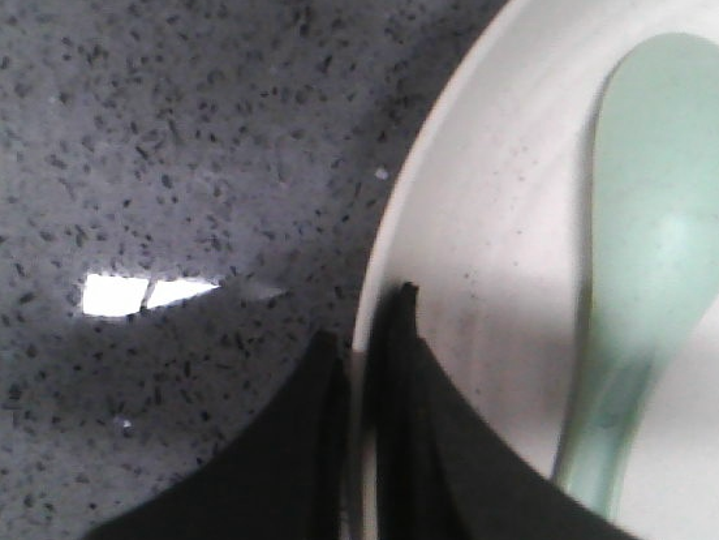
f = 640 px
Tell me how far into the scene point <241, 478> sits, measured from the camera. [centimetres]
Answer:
7.6 centimeters
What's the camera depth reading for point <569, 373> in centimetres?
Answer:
14.9 centimeters
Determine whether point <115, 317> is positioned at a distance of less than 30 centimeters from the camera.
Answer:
Yes
